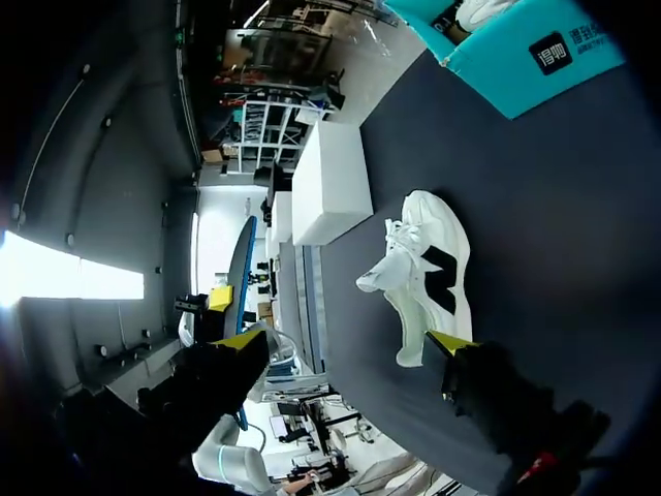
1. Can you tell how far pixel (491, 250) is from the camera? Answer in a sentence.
In this image, the depth of pixel (491, 250) is roughly 26.6 centimeters.
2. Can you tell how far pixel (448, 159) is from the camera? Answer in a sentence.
In this image, the depth of pixel (448, 159) is roughly 32.6 centimeters.
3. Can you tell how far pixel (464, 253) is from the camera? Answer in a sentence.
In this image, the depth of pixel (464, 253) is roughly 29.6 centimeters.
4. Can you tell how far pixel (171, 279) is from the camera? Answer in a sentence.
In this image, the depth of pixel (171, 279) is roughly 354.1 centimeters.
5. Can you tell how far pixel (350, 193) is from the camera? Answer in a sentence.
In this image, the depth of pixel (350, 193) is roughly 54.1 centimeters.
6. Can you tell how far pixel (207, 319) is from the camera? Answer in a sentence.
In this image, the depth of pixel (207, 319) is roughly 25.9 centimeters.
